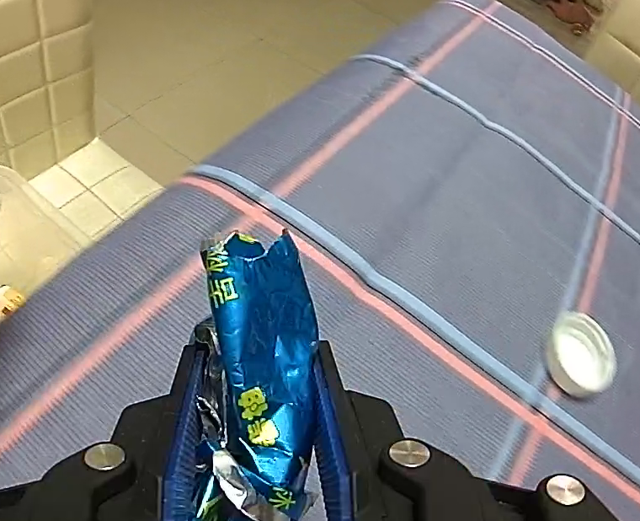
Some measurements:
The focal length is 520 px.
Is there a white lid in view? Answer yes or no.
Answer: yes
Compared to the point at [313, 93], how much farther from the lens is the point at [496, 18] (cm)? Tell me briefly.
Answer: 13.5 cm farther.
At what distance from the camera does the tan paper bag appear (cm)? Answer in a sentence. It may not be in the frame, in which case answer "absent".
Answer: absent
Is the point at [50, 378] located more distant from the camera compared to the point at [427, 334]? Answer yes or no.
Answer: no
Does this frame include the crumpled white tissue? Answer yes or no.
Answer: no
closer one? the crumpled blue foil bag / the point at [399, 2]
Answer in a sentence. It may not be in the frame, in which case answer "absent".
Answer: The crumpled blue foil bag is closest.
